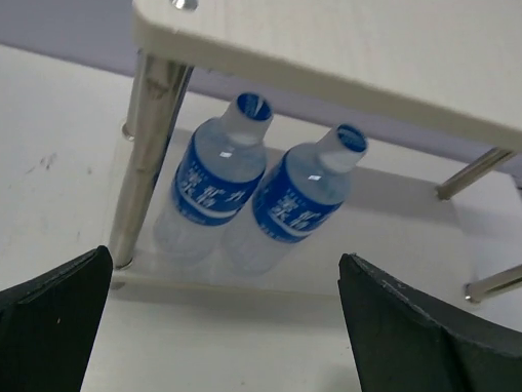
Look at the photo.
### Say which is more distant from the camera: the spot at x=218, y=134 or the shelf at pixel x=373, y=37.
the spot at x=218, y=134

### Which one is deeper in the image, the spot at x=307, y=34 or the spot at x=278, y=268?
the spot at x=278, y=268

### Check: the spot at x=340, y=176 nearer than 50 cm to camera? Write 1 for yes and 0 for no.
1

### Determine whether the spot at x=45, y=202 is located at a distance greater than 60 cm from the camera. Write 1 for yes and 0 for no.
0

### Quick one: depth of the spot at x=59, y=270?
11.5 cm

### What's the depth of the spot at x=336, y=67 in this frame?
18.8 cm

